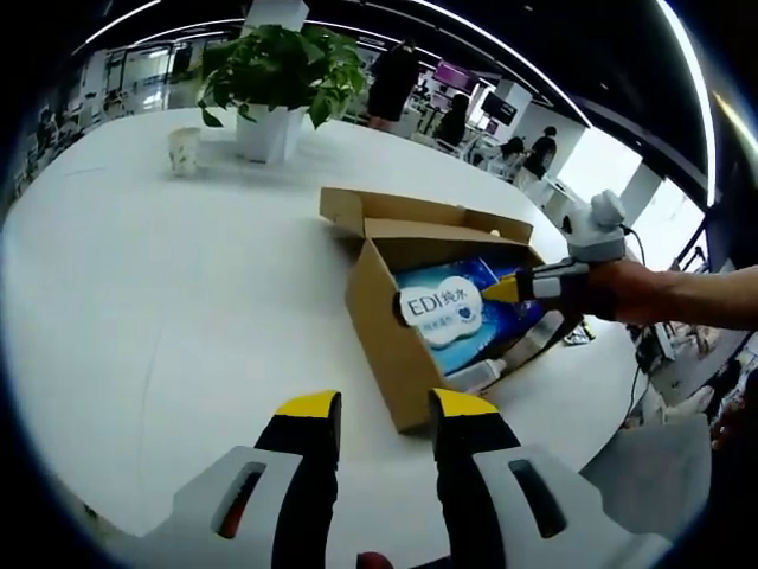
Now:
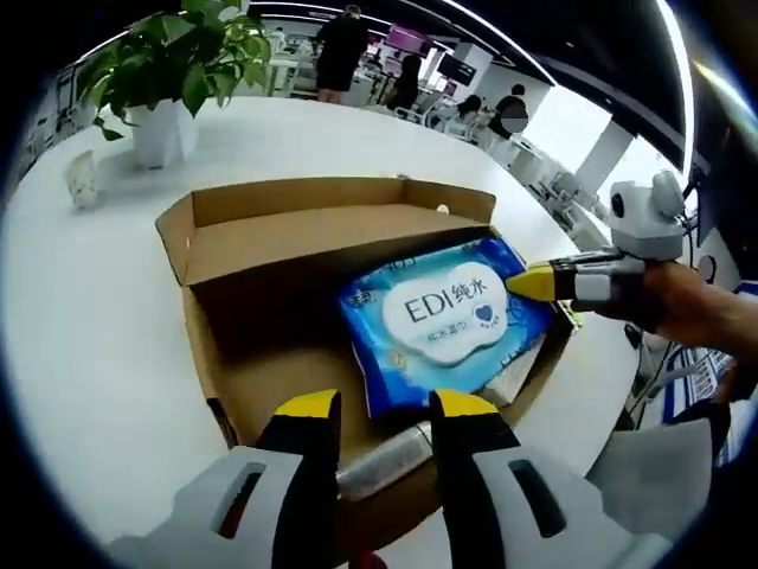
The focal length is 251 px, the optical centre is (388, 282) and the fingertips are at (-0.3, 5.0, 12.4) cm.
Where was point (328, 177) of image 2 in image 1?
[417, 199]
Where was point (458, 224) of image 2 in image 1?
[508, 241]
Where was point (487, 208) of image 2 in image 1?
[527, 234]
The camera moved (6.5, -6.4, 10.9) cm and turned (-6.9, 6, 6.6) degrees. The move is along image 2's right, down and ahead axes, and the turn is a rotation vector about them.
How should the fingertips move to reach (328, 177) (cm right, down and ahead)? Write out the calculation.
Match in image 1: (417, 199)
Lens distortion: too large to triangulate
Depth ≈ 28.2 cm
Right of the camera ≈ -7.3 cm
Down from the camera ≈ -12.9 cm
From the fingertips = (right, down, depth) - fingertips = (-7.3, -12.9, 28.2) - (-0.3, 5.0, 12.4) = (-7.0, -17.9, 15.8) cm
If I closed now, would that point be between the fingertips? no
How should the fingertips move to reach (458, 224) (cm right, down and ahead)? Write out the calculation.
Match in image 1: (508, 241)
Lens distortion: too large to triangulate
Depth ≈ 24.7 cm
Right of the camera ≈ 7.3 cm
Down from the camera ≈ -6.0 cm
From the fingertips = (right, down, depth) - fingertips = (7.3, -6.0, 24.7) - (-0.3, 5.0, 12.4) = (7.6, -11.0, 12.3) cm
If I closed now, would that point be between the fingertips? no
